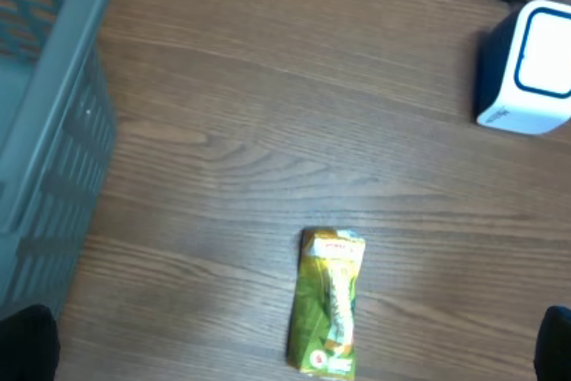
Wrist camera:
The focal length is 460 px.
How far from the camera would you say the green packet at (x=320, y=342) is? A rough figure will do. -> 415 mm
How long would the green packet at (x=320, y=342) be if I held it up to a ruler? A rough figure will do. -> 131 mm
